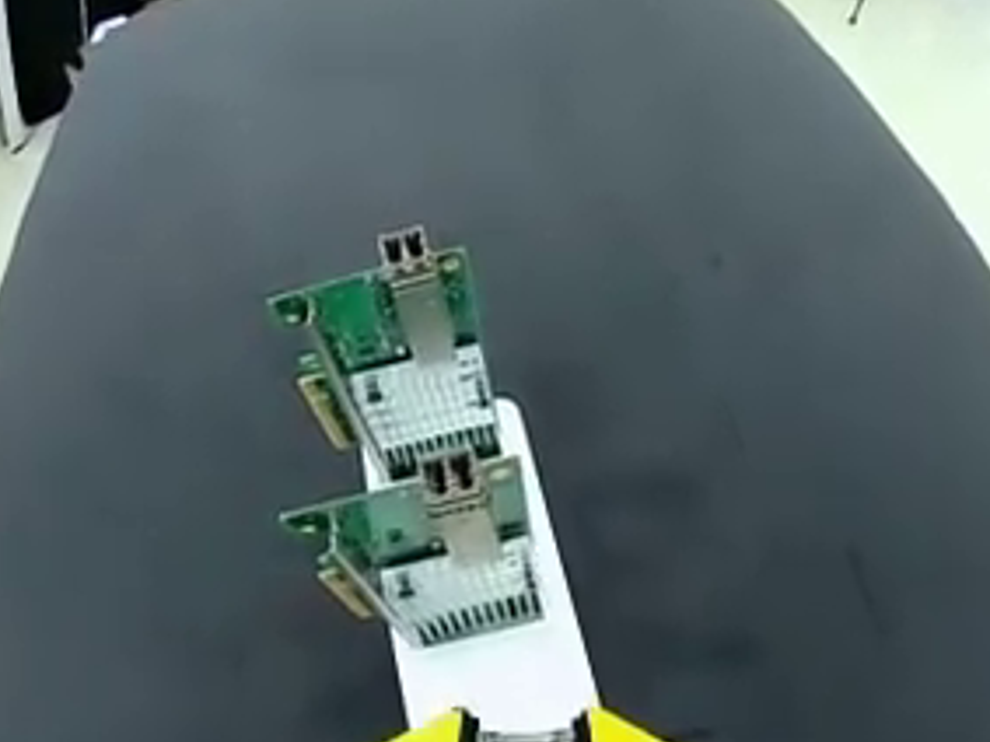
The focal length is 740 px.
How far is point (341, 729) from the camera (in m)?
0.296
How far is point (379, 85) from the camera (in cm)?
51.3
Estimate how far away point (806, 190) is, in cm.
43.4
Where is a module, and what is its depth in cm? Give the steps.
Position in the image: (393, 379)
Edge pixels: (299, 382), (478, 334)
Size in pixels = sqrt((478 - 299)^2 + (382 - 334)^2) = 185 px
Actual size ≈ 6.7 cm
Distance from the camera = focal length * actual size / size in pixels = 740 * 6.7 / 185 = 26.8 cm
